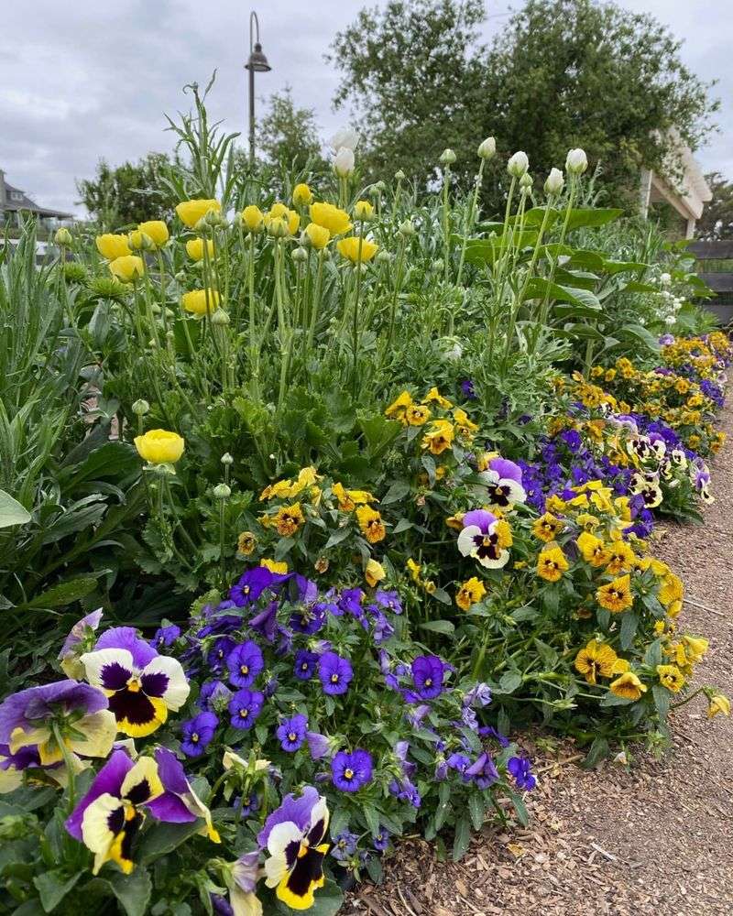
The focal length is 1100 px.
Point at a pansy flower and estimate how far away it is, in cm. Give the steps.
Position in the image: (296, 848)
Opposite edges: (291, 907), (306, 786)
Size in the image = sqrt((306 - 291)^2 + (907 - 786)^2) = 122 px
True size: about 6.5 cm
Depth = focal length * true size / size in the image = 1100 * 6.5 / 122 = 58.6 cm
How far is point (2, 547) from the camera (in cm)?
64.8
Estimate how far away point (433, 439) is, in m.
0.73
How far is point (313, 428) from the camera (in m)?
0.71
